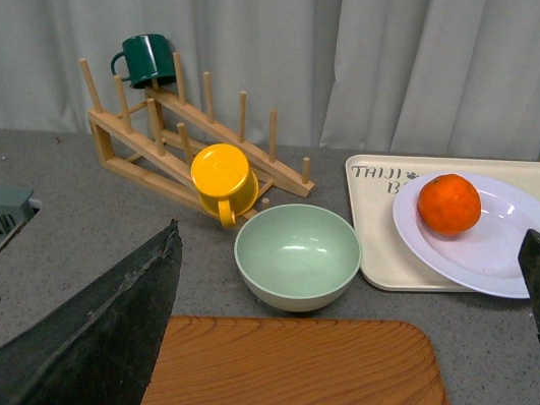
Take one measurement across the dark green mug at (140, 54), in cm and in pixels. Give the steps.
Actual size ≈ 8.1 cm
Edge pixels: (138, 35), (146, 87)
Apparent size = √((146 − 138)² + (87 − 35)²) = 53 px
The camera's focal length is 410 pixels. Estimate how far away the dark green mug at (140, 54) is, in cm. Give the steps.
Depth = focal length × actual size ÷ apparent size = 410 × 8.1 ÷ 53 = 62.7 cm
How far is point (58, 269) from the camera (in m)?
0.465
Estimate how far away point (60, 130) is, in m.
0.729
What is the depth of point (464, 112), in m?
0.685
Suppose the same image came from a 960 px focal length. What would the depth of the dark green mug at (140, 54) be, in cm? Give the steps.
Depth = focal length × actual size ÷ apparent size = 960 × 8.1 ÷ 53 = 146.7 cm
